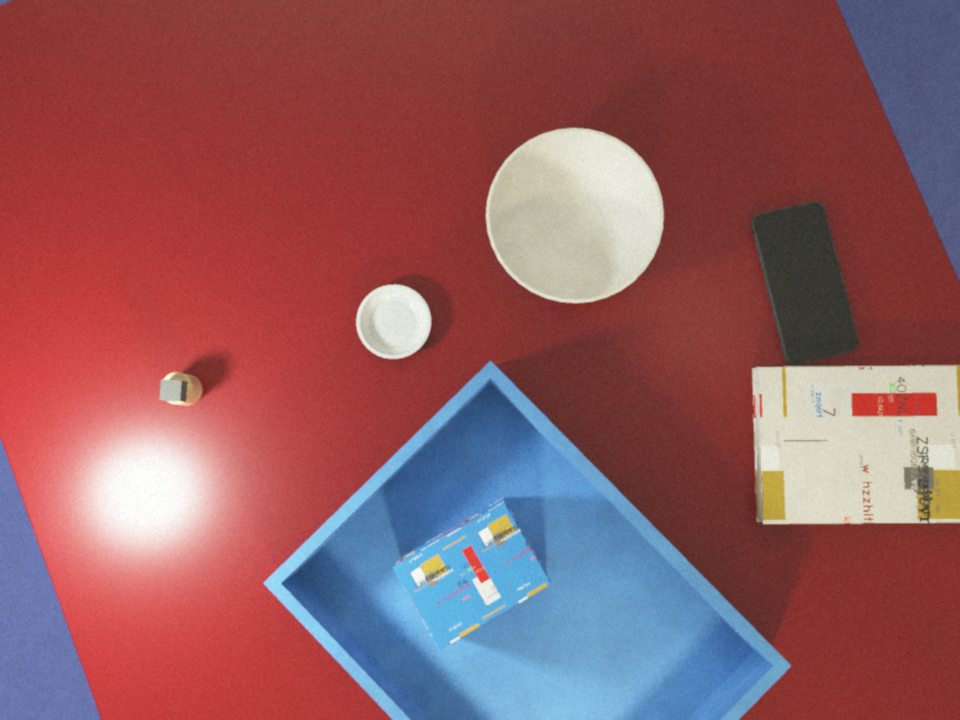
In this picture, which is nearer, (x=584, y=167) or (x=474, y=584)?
(x=474, y=584)

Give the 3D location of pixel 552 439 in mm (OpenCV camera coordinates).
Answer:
(69, 76, 1006)

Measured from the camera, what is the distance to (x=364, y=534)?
1.072 metres

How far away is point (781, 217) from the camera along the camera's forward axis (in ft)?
3.572

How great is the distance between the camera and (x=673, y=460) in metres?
1.078

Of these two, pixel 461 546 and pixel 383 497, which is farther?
pixel 383 497

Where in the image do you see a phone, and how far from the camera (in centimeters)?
(804,283), 108.3 centimeters

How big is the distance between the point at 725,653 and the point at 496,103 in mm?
609

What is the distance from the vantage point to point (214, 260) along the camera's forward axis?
1099 mm

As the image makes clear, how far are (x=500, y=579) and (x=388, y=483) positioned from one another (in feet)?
0.545

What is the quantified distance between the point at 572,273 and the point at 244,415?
366 mm

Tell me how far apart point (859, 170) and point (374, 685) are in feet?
2.333

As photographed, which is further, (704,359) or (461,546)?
(704,359)

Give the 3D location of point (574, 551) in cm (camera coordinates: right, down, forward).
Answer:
(9.5, 19.3, 106.9)

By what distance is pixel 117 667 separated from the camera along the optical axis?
106.7cm

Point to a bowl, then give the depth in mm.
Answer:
(393, 321), 1088 mm

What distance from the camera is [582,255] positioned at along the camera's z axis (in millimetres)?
1092

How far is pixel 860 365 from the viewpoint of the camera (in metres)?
1.084

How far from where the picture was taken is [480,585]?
38.61 inches
